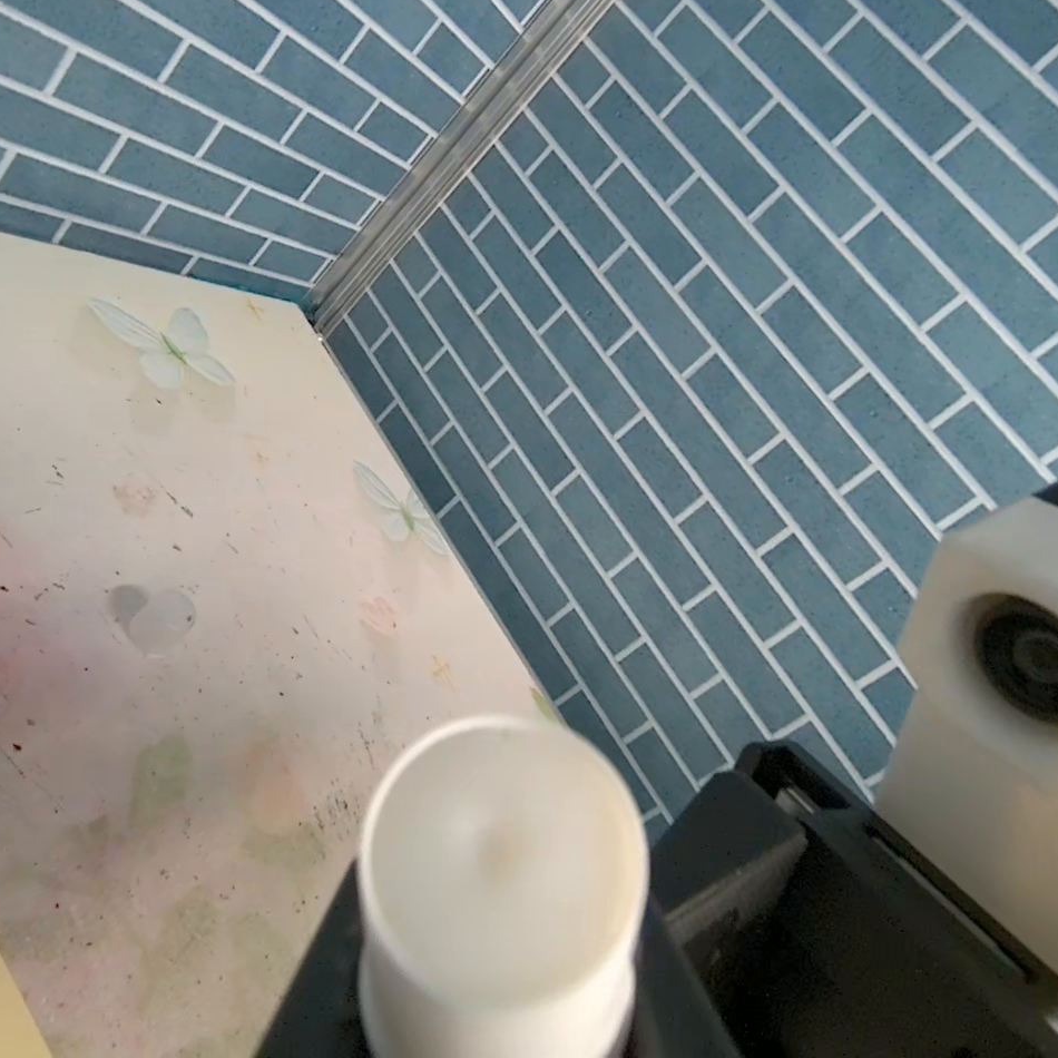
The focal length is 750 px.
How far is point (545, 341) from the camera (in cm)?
73.3
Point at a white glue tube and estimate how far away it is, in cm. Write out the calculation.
Location: (502, 855)
Endpoints: (359, 887), (646, 887)
Apparent span = 646 - 359 = 287 px
Physical span ~ 2.4 cm
Depth = focal length * physical span / apparent span = 750 * 2.4 / 287 = 6.3 cm
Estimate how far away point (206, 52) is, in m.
0.533
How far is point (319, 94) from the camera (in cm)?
62.2
